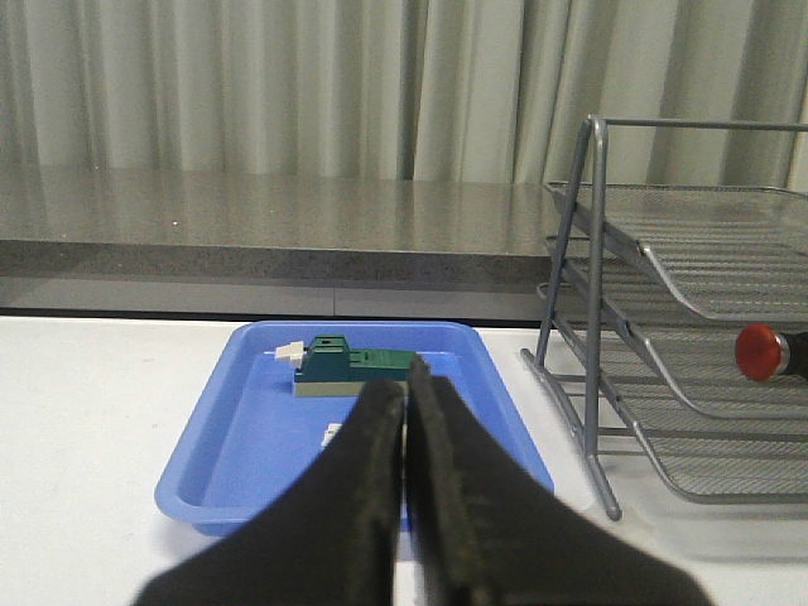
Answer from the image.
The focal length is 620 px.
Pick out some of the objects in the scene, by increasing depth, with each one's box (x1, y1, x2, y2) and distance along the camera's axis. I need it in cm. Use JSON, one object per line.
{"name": "red and black cylinder", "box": [735, 323, 808, 381], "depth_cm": 41.6}
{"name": "blue tray", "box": [155, 321, 553, 535], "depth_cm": 50.9}
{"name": "white plastic part", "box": [275, 341, 304, 369], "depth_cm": 57.8}
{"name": "gray curtain", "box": [0, 0, 808, 188], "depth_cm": 127.4}

